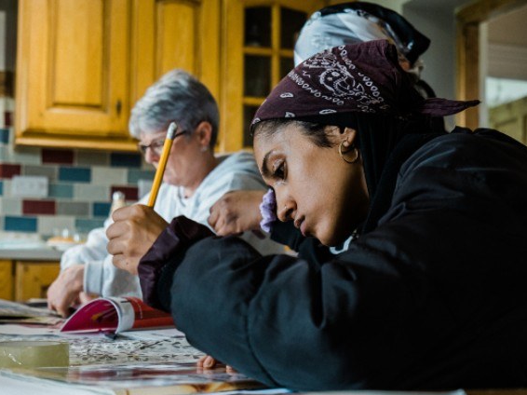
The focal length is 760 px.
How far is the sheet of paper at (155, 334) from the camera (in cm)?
121.0
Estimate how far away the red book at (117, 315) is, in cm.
130.2
